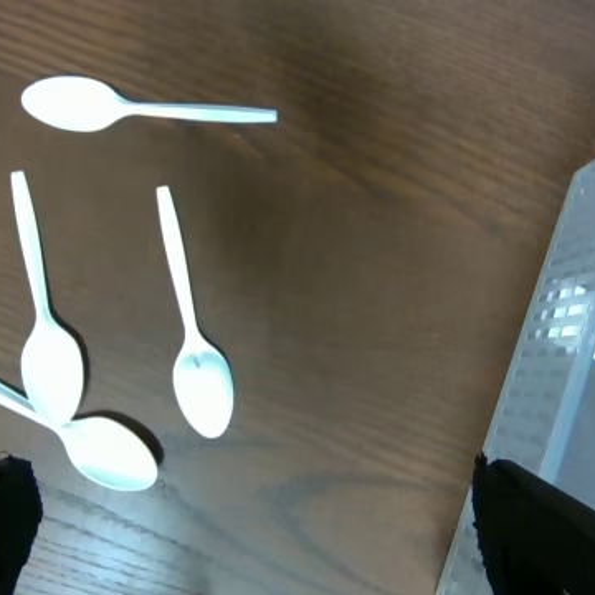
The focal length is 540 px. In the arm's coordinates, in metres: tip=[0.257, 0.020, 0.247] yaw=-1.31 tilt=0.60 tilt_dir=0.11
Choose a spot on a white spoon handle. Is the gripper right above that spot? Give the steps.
White spoon handle: pixel (20, 190)
Going straight down, the gripper lands at: (210, 401)
Error right in the picture: about -0.129 m
Error up in the picture: about 0.137 m
Picture right, in the arm's axes = (cos(yaw), sin(yaw)) = (cos(-1.31), sin(-1.31)) = (0.258, -0.966)
Picture up, in the arm's axes = (-sin(yaw), cos(yaw)) = (0.966, 0.258)
Move = error right * picture right + error up * picture up = -0.129 * (0.258, -0.966) + 0.137 * (0.966, 0.258) = (0.099, 0.160) m
Goal = tip + move = (0.257, 0.020) + (0.099, 0.160) = (0.356, 0.180) m
Length of the move = sqrt(0.099^2 + 0.160^2) = 0.188 m
Lined up (within 0.02 m)? 0.188 >= 0.02, so no
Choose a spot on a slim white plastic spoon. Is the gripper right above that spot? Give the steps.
Slim white plastic spoon: pixel (108, 453)
Going straight down, the gripper lands at: (210, 401)
Error right in the picture: about -0.064 m
Error up in the picture: about -0.033 m
Picture right, in the arm's axes = (cos(yaw), sin(yaw)) = (cos(-1.31), sin(-1.31)) = (0.258, -0.966)
Picture up, in the arm's axes = (-sin(yaw), cos(yaw)) = (0.966, 0.258)
Move = error right * picture right + error up * picture up = -0.064 * (0.258, -0.966) + (-0.033) * (0.966, 0.258) = (-0.048, 0.053) m
Goal = tip + move = (0.257, 0.020) + (-0.048, 0.053) = (0.209, 0.073) m
Length of the move = sqrt((-0.048)^2 + 0.053^2) = 0.072 m
Lined up (within 0.02 m)? 0.072 >= 0.02, so no
